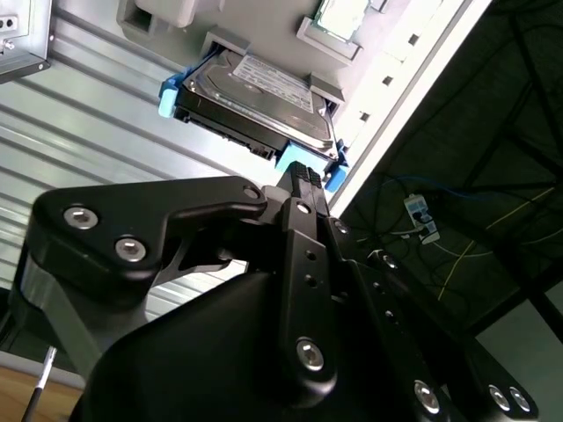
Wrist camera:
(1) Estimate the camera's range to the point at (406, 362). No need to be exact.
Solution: Approximately 7 centimeters.
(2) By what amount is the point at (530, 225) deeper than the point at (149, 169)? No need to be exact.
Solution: 98 centimeters farther.
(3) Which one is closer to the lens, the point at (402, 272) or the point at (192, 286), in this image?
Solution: The point at (402, 272) is closer.
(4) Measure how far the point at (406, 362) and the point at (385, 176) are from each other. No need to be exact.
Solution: Around 130 centimeters, point to point.
